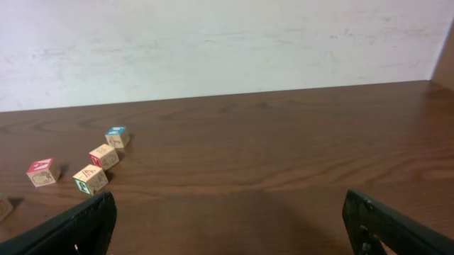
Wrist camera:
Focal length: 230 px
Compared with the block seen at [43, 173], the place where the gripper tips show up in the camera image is lower.
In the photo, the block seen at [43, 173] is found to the left of the gripper.
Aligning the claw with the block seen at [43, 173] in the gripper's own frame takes 28 cm to the left and 14 cm down.
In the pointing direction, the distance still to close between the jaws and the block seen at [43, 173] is 21 cm.
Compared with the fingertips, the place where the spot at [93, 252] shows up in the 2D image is lower.
